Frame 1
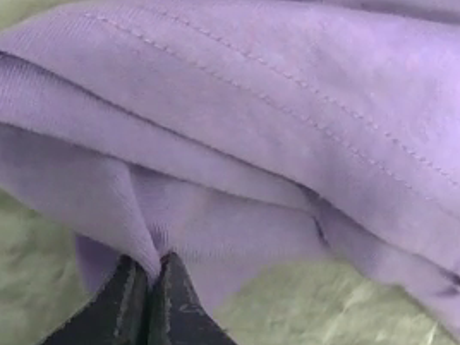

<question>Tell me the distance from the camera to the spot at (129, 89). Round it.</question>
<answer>14 cm.</answer>
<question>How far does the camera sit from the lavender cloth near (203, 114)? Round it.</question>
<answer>14 cm.</answer>
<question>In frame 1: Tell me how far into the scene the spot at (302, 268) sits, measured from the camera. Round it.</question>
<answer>22 cm.</answer>
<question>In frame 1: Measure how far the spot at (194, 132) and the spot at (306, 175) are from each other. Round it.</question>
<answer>3 cm.</answer>
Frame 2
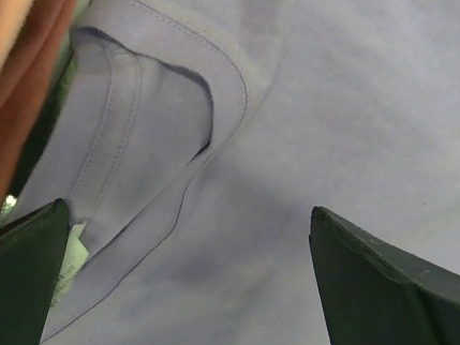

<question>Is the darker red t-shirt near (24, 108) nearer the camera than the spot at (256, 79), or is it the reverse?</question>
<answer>The darker red t-shirt near (24, 108).</answer>
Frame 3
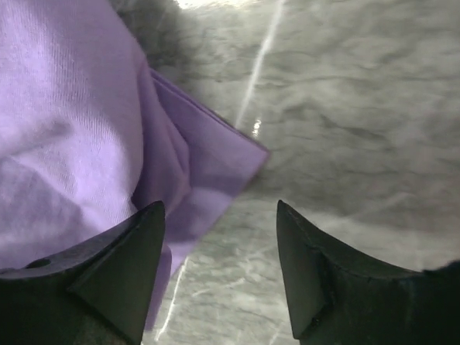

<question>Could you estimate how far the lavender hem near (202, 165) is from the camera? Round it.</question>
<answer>16 cm.</answer>
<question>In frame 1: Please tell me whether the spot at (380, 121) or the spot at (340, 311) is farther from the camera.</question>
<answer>The spot at (340, 311).</answer>
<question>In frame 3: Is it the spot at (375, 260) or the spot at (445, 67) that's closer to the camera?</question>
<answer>The spot at (375, 260).</answer>
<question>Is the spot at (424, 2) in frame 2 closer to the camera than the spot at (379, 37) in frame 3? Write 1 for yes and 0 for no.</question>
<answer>0</answer>
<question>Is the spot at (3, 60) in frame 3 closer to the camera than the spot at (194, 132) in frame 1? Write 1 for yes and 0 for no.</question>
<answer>1</answer>
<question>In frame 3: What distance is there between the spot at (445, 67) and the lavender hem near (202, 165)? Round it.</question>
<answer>11 cm.</answer>
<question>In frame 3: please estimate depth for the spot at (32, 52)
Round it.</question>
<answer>9 cm.</answer>
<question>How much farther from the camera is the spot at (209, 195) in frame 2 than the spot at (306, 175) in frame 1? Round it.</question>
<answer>6 cm.</answer>
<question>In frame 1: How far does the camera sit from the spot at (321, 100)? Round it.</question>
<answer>14 cm.</answer>
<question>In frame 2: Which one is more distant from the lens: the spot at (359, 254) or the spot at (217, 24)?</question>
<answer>The spot at (217, 24).</answer>
